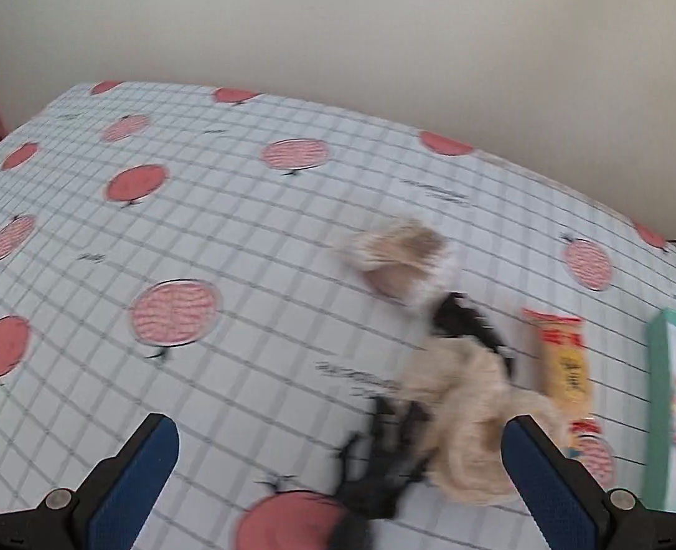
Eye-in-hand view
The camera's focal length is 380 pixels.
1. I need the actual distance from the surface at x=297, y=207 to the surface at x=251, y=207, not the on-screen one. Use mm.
approx. 43 mm
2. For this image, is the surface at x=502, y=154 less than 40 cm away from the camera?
nope
